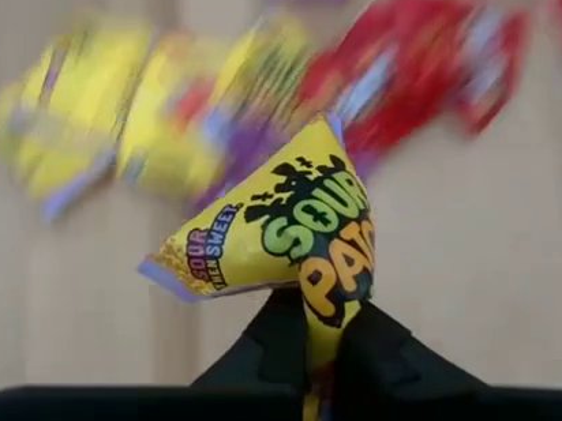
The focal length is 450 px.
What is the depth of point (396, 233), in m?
0.22
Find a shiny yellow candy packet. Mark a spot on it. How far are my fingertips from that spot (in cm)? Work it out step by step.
Where the fingertips would meet: at (315, 292), depth ≈ 10.9 cm
Shiny yellow candy packet: at (57, 112), depth ≈ 22.8 cm
Forward = object depth - fingertip depth = 22.8 - 10.9 = 11.9 cm
Right of the fingertips ≈ -12.1 cm
Down from the fingertips ≈ -7.2 cm
Distance = √(forward² + right² + down²) = √(11.9² + (-12.1)² + (-7.2)²) = 18.4 cm
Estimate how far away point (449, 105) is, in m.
0.23
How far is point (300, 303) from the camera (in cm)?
8.8
